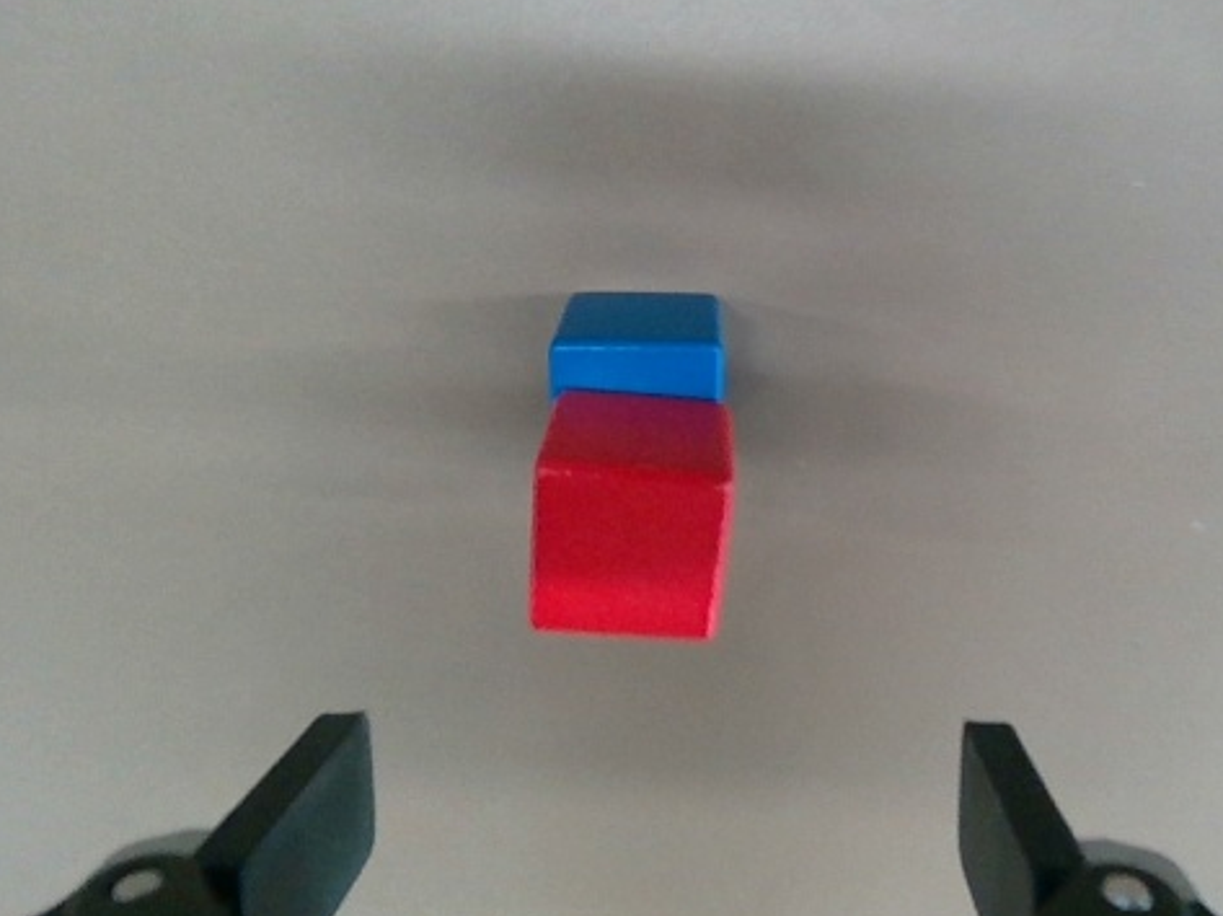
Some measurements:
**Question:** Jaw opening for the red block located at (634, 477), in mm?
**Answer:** 48 millimetres

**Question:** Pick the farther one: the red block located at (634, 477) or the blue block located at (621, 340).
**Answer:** The blue block

